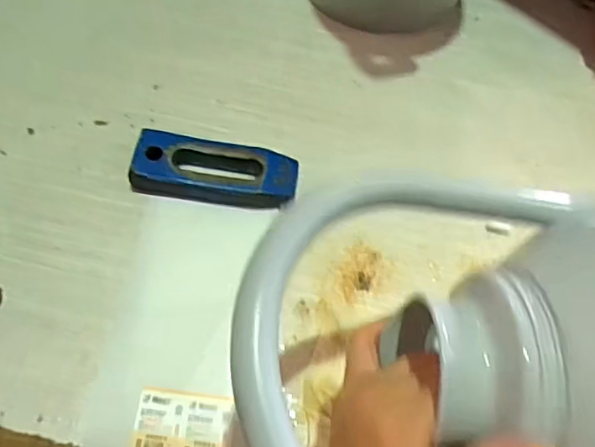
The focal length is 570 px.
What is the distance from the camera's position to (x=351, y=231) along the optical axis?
1.624 feet

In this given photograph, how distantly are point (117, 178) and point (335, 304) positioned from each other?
214 millimetres

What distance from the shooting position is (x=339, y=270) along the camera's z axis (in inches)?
18.77

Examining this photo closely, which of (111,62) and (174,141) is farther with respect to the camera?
(111,62)

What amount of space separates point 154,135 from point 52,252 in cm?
13.0

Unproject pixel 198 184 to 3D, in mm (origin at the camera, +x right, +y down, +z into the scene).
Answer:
(-85, -34, 488)

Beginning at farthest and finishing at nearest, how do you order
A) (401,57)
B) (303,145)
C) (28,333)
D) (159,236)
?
(401,57)
(303,145)
(159,236)
(28,333)

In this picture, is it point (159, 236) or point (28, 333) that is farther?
point (159, 236)

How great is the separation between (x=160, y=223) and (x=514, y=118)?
0.36 m

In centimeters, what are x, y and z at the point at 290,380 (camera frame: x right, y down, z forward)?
(-0.5, 11.6, 42.4)

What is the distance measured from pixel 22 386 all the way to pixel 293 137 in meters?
0.30

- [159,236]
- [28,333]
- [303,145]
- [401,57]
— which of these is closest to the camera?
[28,333]

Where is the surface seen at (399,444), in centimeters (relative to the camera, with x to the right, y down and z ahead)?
(4.3, 9.3, 24.4)

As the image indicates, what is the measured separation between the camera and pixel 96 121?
1.717 feet

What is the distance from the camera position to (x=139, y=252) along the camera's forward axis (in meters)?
0.47

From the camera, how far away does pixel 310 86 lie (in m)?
0.56

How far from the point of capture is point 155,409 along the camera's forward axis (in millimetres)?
396

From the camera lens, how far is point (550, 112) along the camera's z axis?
0.59m

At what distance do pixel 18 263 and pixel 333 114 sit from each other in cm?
31.0

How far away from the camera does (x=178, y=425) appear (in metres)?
0.39

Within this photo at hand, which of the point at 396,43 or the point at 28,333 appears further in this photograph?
the point at 396,43

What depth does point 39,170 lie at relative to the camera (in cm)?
48.2

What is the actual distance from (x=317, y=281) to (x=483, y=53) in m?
0.32
